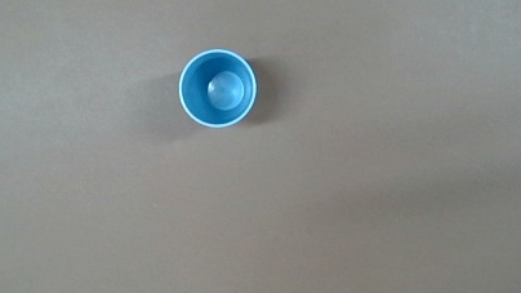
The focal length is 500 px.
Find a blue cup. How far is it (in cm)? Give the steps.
Location: (217, 85)
Edges: (217, 49), (217, 127)
Size in pixels = 127 - 49 = 78 px
Real size ≈ 8.2 cm
Depth = focal length × real size / size in pixels = 500 × 8.2 / 78 = 52.6 cm
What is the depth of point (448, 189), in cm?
62.0
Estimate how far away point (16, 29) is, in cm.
59.5
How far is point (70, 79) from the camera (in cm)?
60.2
